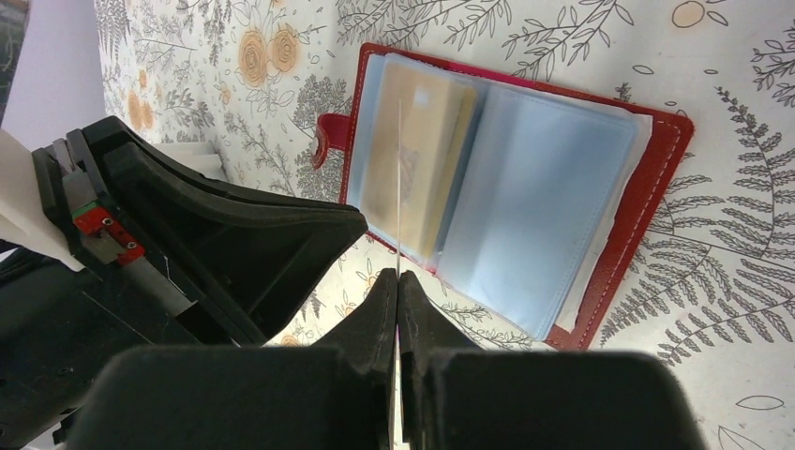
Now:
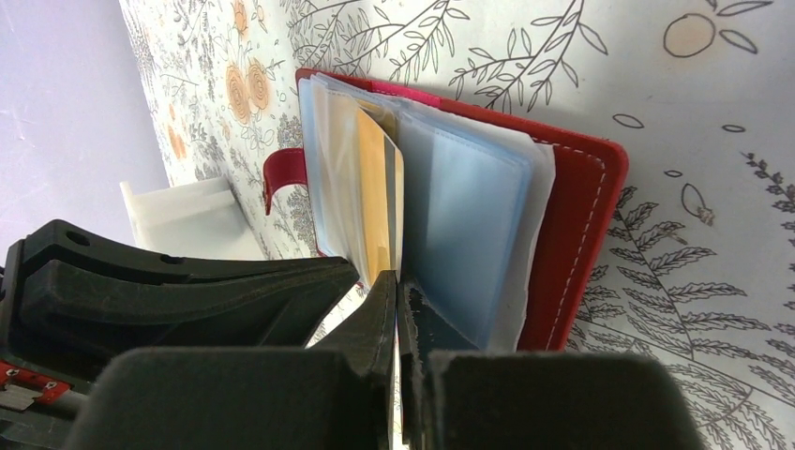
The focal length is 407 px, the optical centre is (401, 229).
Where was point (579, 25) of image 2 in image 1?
[615, 5]
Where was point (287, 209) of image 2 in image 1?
[293, 168]
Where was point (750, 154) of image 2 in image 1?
[720, 87]
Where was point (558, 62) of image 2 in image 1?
[596, 30]
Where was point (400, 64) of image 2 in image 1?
[457, 30]
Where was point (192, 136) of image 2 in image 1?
[169, 103]
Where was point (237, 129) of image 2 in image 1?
[243, 93]
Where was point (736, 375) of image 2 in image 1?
[701, 239]
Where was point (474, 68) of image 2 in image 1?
[527, 34]
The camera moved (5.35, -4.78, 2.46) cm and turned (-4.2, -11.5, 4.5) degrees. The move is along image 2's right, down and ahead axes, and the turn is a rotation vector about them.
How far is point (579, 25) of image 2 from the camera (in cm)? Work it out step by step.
Same point in image 1: (615, 5)
Lens distortion: small
Corrected for the turn = (615, 5) rotated by (4.2, 11.5, -4.5) degrees = (724, -95)
Parallax in x = 724 - 579 = 145 px
Pixels from centre = 724 - 401 = 323 px
Depth = (focal length · move right - pixels from centre · move ahead) / parallax = (407 · 5.35 - 323 · 2.46) / 145 = (2177.45 - 794.58) / 145 = 1382.87 / 145 = 9.5 cm
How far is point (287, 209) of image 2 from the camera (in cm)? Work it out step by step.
Same point in image 1: (293, 168)
Lens distortion: small
Corrected for the turn = (293, 168) rotated by (4.2, 11.5, -4.5) degrees = (371, 145)
Parallax in x = 371 - 287 = 84 px
Pixels from centre = 371 - 401 = -30 px
Depth = (focal length · move right - pixels from centre · move ahead) / parallax = (407 · 5.35 - (-30) · 2.46) / 84 = (2177.45 - (-73.8)) / 84 = 2251.25 / 84 = 26.8 cm
